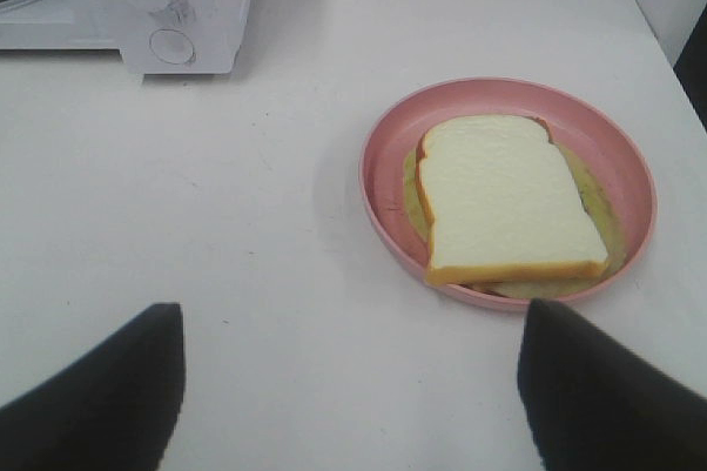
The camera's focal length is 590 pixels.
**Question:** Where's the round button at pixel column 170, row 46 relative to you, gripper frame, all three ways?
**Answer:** 0.144m to the left, 0.010m up, 0.411m forward

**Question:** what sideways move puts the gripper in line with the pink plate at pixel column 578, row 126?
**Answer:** 0.185m to the right

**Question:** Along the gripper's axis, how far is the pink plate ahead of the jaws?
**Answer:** 0.347m

